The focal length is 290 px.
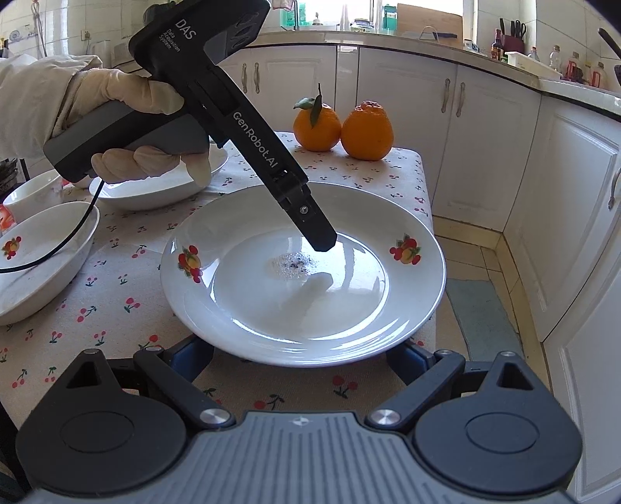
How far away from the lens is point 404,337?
11.2 centimetres

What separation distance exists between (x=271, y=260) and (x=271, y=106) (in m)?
1.18

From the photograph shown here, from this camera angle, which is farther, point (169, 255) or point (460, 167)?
point (460, 167)

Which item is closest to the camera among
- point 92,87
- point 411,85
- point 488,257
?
point 92,87

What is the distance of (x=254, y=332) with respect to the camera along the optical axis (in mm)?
148

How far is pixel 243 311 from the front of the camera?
6.19 inches

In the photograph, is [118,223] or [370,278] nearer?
[370,278]

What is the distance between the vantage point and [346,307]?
161 mm

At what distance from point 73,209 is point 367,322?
315 millimetres

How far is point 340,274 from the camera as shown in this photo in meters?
0.18

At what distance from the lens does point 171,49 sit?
0.11m

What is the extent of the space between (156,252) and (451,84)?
1.14m

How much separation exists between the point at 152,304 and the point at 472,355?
892 millimetres

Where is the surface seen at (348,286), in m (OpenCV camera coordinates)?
(0.029, 0.012, 0.173)

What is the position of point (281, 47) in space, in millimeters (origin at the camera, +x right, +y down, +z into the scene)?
(-80, -905, 942)

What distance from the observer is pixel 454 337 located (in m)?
0.81

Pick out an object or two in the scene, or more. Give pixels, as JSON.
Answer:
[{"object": "bowl", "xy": [35, 194]}]

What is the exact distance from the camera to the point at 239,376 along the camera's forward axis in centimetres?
14.7
